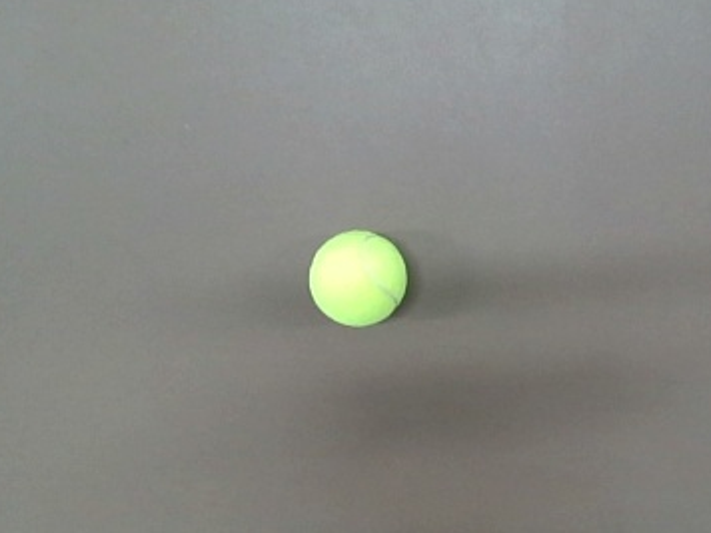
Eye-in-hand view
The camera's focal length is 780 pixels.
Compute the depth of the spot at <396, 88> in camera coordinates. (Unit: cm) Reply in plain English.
Roughly 53 centimetres.

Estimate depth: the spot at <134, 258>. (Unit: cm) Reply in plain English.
58 centimetres, roughly.

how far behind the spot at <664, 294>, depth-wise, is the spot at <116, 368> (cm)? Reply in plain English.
The spot at <116, 368> is 8 centimetres farther back.

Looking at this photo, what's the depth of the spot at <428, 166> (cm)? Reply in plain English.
The spot at <428, 166> sits about 53 centimetres away.

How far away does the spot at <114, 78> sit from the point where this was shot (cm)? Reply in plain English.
The camera is 56 centimetres from the spot at <114, 78>.

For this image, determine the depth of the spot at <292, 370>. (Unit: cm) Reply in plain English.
58 centimetres from the camera.

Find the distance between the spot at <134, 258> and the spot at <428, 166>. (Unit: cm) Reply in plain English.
My estimate is 22 centimetres.

